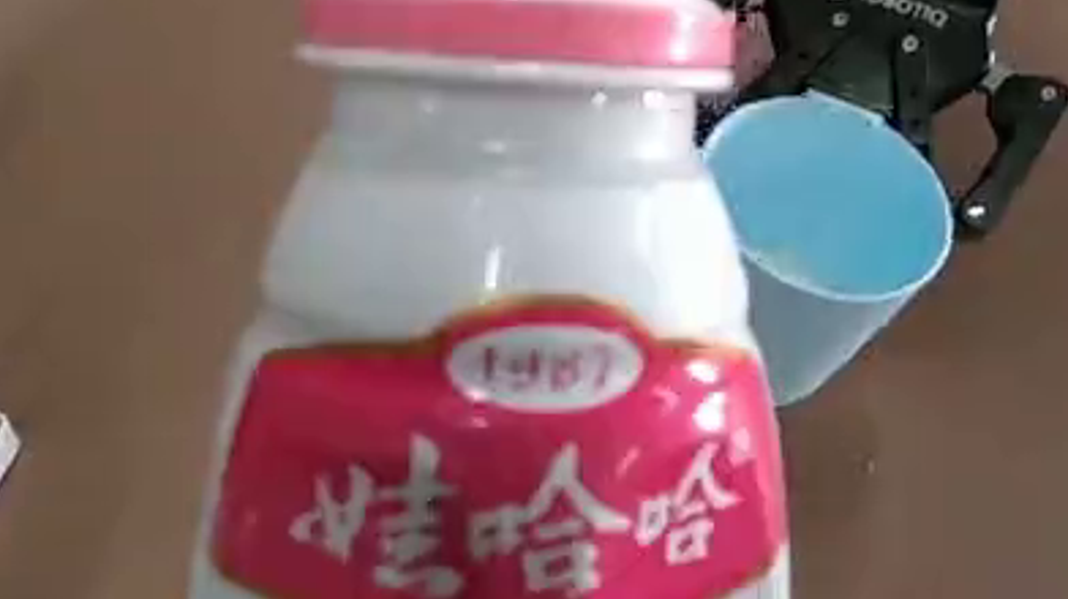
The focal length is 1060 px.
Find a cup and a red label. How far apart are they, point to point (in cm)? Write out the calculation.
Cup: at (840, 211), depth ≈ 34.9 cm
Red label: at (508, 496), depth ≈ 7.5 cm
Offset in the image plane ≈ 9.4 cm
Depth offset = 34.9 - 7.5 = 27.4 cm
Total distance = √(offset in the image plane² + depth offset²) = √(9.4² + 27.4²) = 29.0 cm
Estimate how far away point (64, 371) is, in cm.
32.4
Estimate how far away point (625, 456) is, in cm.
7.8
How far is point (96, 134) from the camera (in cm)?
38.1
